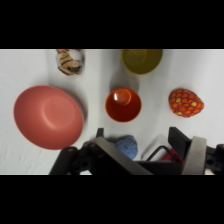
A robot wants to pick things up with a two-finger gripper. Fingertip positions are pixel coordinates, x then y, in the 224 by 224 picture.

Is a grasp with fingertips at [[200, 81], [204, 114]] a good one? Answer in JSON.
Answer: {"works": false, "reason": "slips"}

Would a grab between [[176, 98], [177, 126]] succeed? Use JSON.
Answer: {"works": false, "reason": "finger_hits_object"}

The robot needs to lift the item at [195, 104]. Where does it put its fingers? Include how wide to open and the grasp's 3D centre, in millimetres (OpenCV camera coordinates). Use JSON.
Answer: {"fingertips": [[184, 118], [186, 87]], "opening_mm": 81, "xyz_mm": [183, -25, 303]}

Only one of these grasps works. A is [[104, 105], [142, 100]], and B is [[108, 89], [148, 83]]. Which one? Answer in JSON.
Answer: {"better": "A", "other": "slips"}

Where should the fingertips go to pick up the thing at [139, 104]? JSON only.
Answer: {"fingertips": [[104, 106], [142, 99]]}

